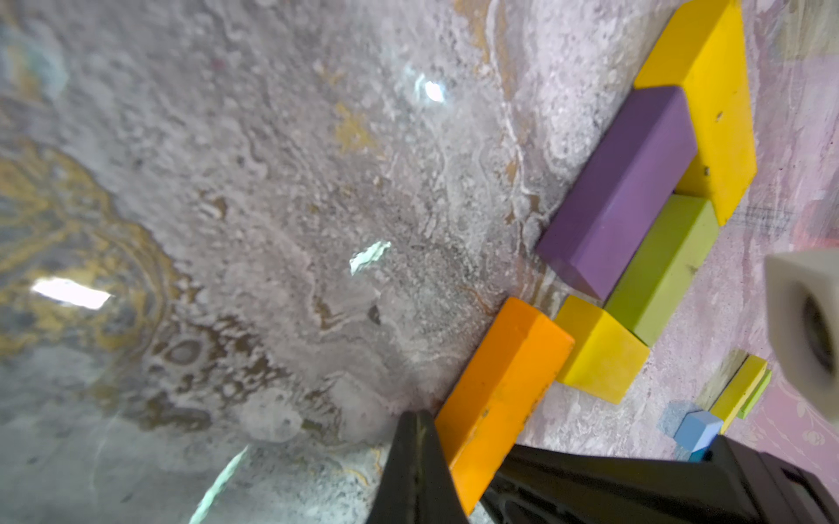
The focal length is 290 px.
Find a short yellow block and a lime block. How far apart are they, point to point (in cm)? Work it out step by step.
Short yellow block: pixel (599, 349), depth ≈ 11.3 cm
Lime block: pixel (662, 267), depth ≈ 12.4 cm
Gap across the image ≈ 4.4 cm
Depth gap = 12.4 - 11.3 = 1.1 cm
Total distance = sqrt(gap across the image^2 + depth gap^2) = sqrt(4.4^2 + 1.1^2) = 4.5 cm
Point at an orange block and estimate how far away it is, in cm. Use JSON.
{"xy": [499, 377], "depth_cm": 9.0}
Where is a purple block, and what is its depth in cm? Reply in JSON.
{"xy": [622, 194], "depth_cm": 8.8}
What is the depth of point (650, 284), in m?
0.125
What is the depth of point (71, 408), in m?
0.053
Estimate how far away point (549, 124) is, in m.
0.086
